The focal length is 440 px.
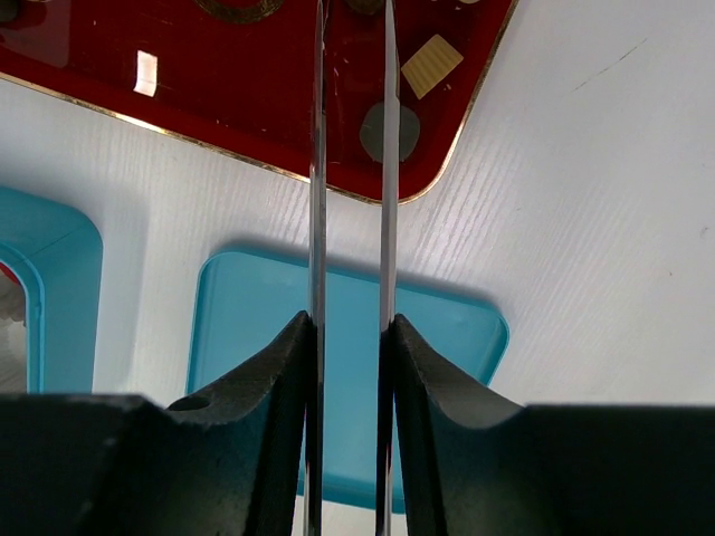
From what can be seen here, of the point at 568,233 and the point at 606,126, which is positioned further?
the point at 568,233

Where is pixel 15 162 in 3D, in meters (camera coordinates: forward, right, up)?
(0.227, -0.181, 0.055)

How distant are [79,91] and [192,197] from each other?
6.8 cm

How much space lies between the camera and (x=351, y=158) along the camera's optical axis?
0.222 metres

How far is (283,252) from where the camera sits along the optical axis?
9.79 inches

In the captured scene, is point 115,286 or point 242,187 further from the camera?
point 115,286

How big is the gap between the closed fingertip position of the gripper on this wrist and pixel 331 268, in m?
0.105

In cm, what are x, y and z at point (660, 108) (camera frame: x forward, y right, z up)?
(21.4, 14.9, 7.8)

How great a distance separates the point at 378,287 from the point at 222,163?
109 millimetres

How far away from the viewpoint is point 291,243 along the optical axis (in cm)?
24.6

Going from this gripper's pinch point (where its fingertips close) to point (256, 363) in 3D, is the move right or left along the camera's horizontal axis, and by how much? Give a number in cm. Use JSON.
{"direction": "left", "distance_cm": 2.1}

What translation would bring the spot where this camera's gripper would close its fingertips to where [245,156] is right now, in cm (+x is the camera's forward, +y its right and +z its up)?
(5.7, -5.1, 7.0)

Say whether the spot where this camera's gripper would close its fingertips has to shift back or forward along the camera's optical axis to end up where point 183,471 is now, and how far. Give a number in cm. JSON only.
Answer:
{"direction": "back", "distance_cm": 11.0}

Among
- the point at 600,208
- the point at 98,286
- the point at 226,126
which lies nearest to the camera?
the point at 226,126

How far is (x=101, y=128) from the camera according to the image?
0.720ft

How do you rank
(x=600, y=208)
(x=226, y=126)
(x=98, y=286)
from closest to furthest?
(x=226, y=126), (x=600, y=208), (x=98, y=286)

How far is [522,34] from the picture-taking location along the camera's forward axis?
20.0cm

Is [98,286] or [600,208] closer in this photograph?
[600,208]

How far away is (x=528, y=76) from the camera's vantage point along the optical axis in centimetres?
20.8

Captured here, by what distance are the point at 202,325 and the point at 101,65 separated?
5.85 inches

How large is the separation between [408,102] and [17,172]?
20.8cm

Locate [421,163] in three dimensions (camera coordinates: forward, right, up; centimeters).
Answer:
(21.6, 3.1, 5.1)

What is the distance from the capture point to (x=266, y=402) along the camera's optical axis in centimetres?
7.7

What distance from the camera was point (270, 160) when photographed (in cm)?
20.9

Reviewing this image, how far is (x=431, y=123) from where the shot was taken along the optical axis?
0.213 metres

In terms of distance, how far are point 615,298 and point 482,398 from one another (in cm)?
22.4

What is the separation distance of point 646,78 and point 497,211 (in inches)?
3.62
